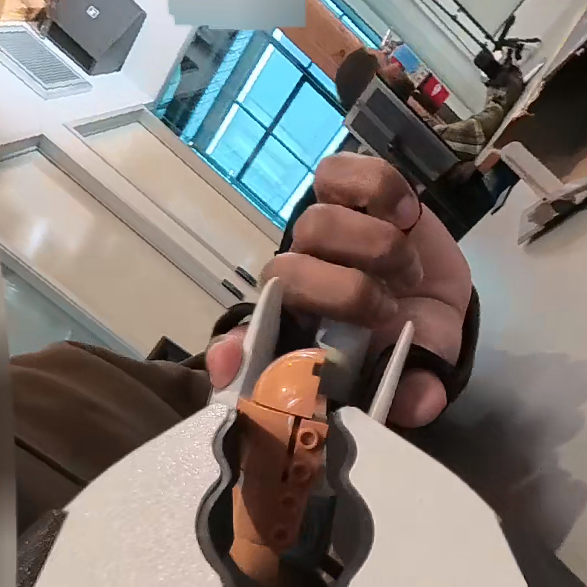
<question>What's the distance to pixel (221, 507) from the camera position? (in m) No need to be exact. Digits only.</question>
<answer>0.09</answer>
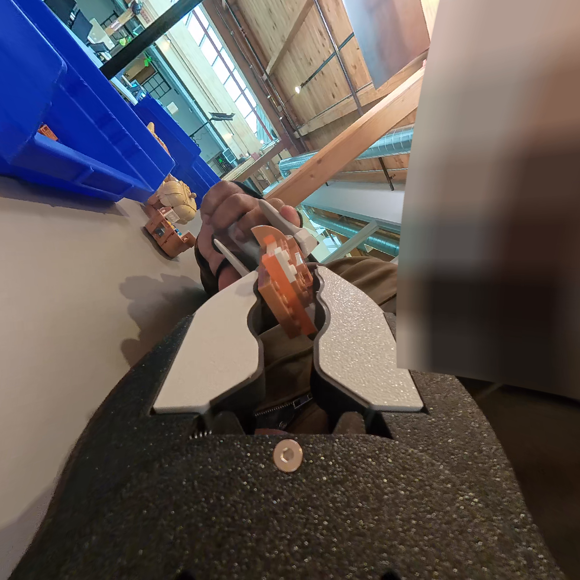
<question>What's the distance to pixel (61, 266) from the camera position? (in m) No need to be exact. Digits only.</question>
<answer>0.18</answer>
